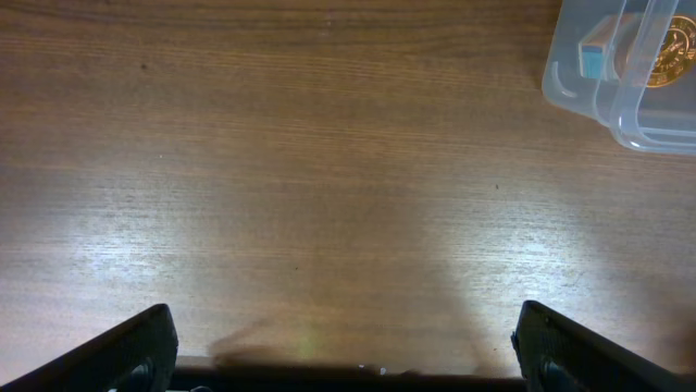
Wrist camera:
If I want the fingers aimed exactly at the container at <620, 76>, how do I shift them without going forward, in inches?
right: 5.0 inches; up: 2.0 inches

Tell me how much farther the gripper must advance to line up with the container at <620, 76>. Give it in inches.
4.0 inches

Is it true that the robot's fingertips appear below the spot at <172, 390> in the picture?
no

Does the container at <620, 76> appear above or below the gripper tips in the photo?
above

